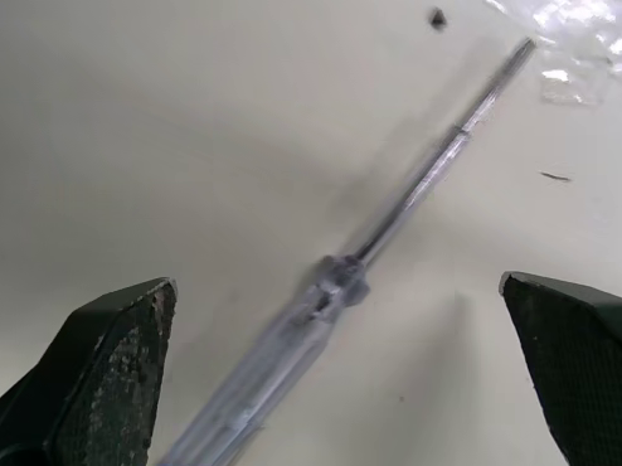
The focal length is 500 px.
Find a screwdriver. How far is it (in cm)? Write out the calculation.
Location: (197, 462)
Edge pixels: (327, 257), (368, 290)
Size in the image = √((368 - 327)² + (290 - 257)²) = 53 px
Physical size ≈ 1.2 cm
Depth = focal length · physical size / size in the image = 500 · 1.2 / 53 = 11.3 cm
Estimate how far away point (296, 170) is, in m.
0.107
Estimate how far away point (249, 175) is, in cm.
10.7
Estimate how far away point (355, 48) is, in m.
0.107
